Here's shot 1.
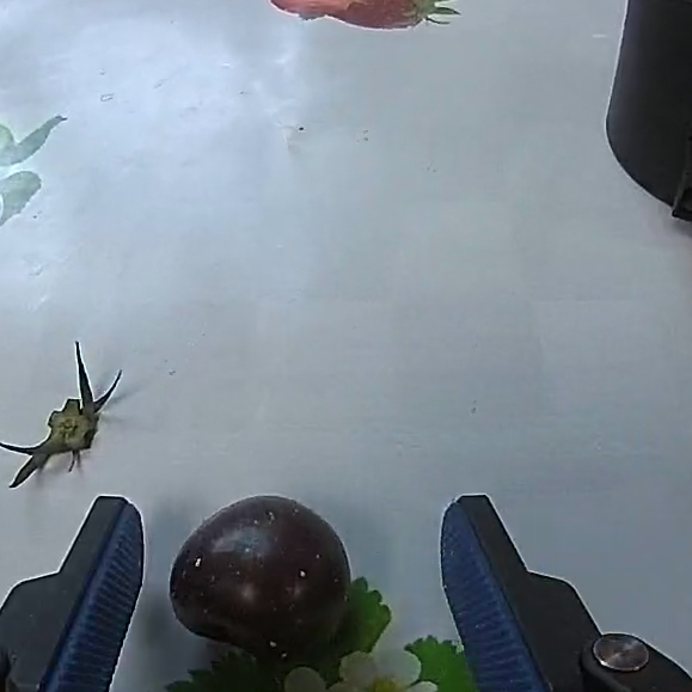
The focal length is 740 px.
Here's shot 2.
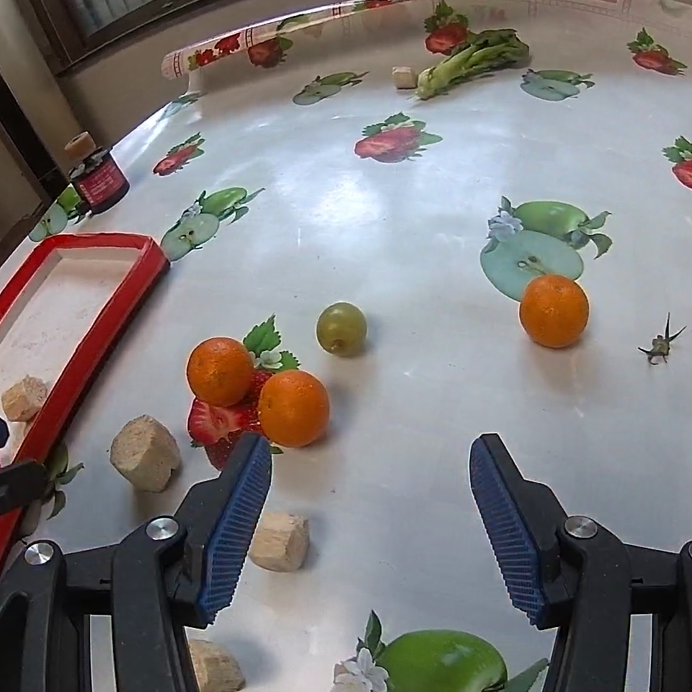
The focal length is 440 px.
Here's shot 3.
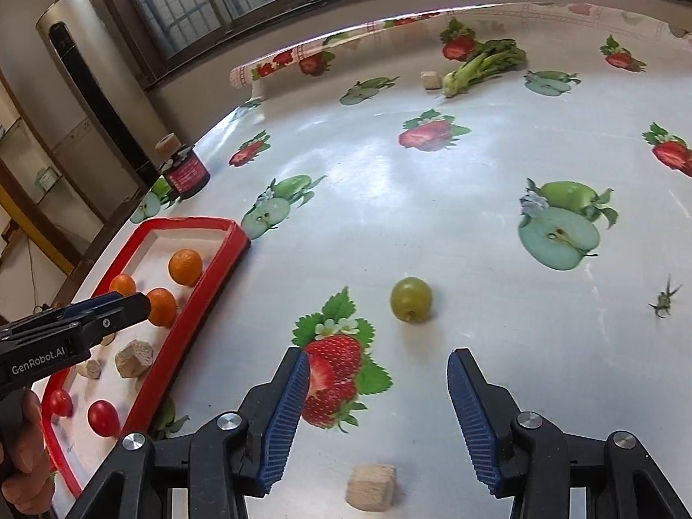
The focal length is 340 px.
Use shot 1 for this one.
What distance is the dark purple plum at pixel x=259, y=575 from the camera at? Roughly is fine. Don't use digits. Four inches.
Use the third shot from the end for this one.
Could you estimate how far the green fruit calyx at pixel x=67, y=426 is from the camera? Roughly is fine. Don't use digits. Six inches.
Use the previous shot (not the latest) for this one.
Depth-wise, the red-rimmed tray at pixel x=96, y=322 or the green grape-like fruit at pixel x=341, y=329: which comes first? The green grape-like fruit.
